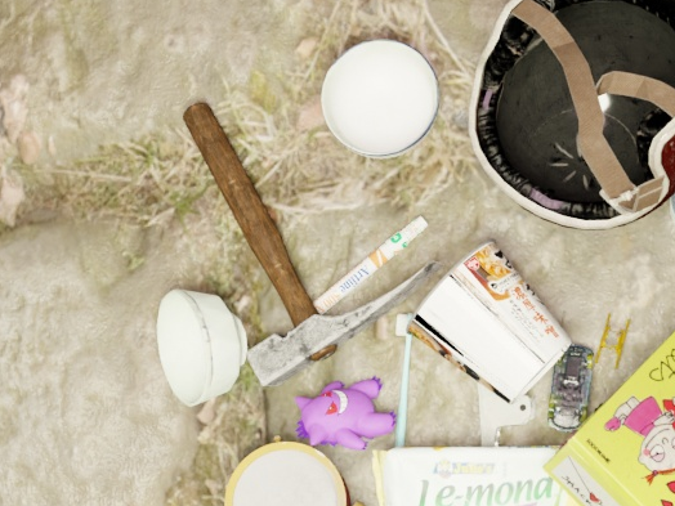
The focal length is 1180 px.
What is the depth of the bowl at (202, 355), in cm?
118.3
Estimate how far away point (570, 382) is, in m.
1.159
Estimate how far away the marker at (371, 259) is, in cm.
120.7
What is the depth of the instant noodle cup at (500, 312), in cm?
113.5
